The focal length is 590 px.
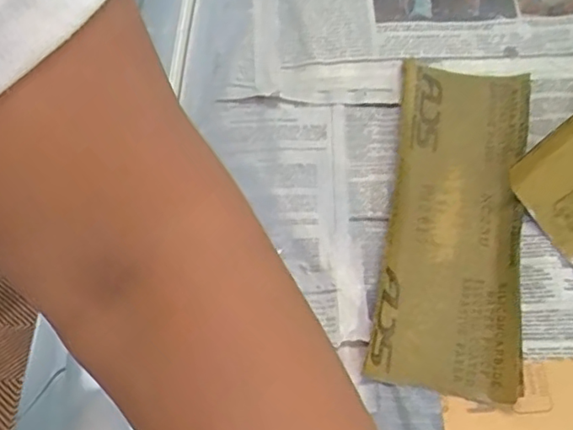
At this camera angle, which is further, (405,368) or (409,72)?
(409,72)

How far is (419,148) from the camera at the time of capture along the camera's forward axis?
413mm

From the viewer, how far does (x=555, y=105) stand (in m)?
0.42

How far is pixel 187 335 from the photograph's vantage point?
19.3 cm

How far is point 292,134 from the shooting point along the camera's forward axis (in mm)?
421

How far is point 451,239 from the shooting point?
1.272ft

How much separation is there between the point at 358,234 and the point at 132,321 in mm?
217

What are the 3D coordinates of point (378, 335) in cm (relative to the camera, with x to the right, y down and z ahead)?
(5.6, 7.3, 36.1)

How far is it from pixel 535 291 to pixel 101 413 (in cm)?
27.3

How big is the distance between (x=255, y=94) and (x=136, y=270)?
269 mm

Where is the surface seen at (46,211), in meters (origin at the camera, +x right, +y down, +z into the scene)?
(-0.075, -0.001, 0.185)

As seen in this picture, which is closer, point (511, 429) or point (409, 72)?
point (511, 429)

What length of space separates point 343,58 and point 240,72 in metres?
0.08

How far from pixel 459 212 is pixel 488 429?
5.36 inches

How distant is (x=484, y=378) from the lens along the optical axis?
0.35 metres

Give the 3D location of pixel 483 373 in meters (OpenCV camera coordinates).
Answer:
(0.117, 0.094, 0.350)

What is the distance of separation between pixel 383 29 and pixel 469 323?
0.23 metres

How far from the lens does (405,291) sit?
1.229ft

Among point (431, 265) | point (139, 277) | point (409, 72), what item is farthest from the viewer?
point (409, 72)

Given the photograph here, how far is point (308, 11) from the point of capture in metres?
0.46

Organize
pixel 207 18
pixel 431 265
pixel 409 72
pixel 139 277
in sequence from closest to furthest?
pixel 139 277 < pixel 431 265 < pixel 409 72 < pixel 207 18

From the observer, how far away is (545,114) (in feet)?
1.39
